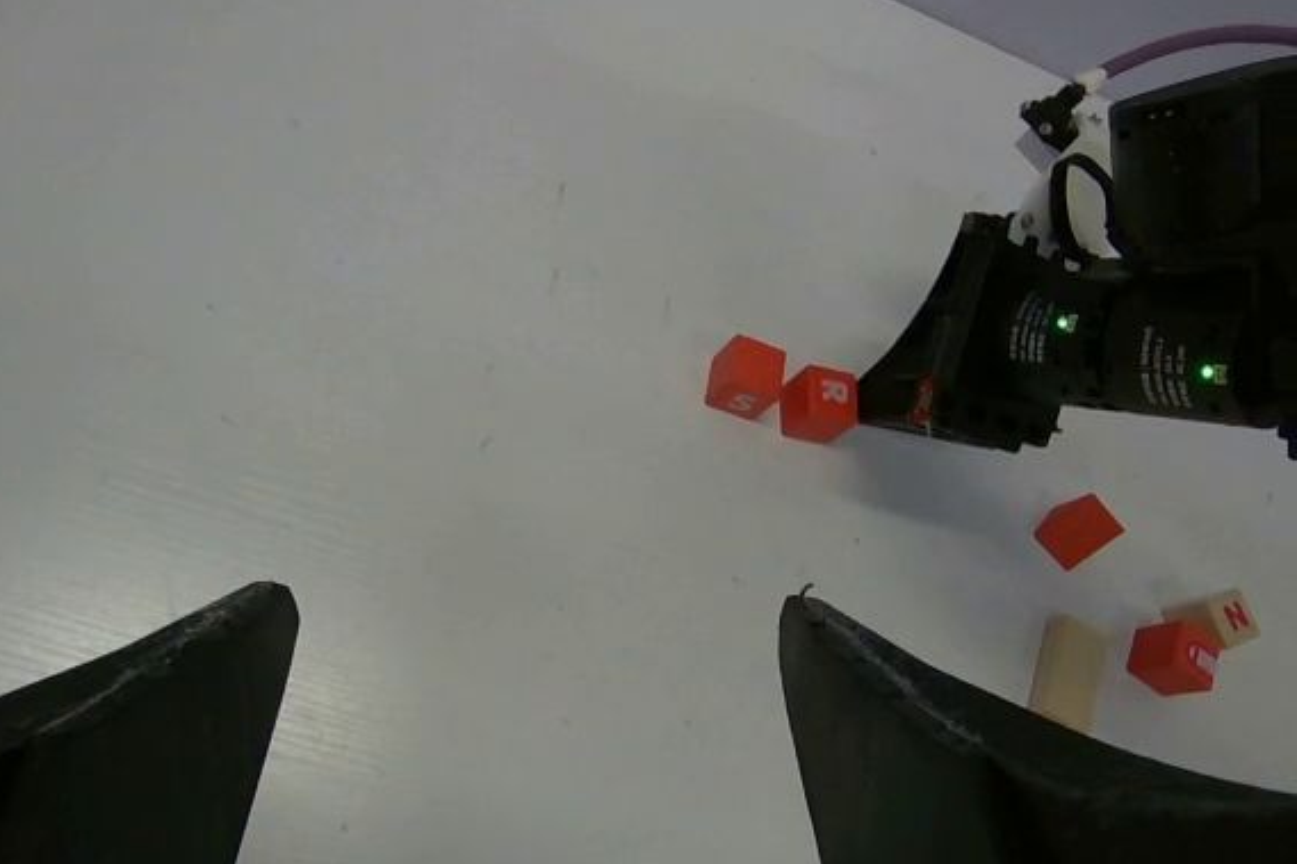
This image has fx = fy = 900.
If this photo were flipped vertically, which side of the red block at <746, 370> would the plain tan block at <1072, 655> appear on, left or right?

right

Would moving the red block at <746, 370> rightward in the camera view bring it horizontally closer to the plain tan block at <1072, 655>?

yes

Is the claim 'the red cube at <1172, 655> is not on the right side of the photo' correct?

no

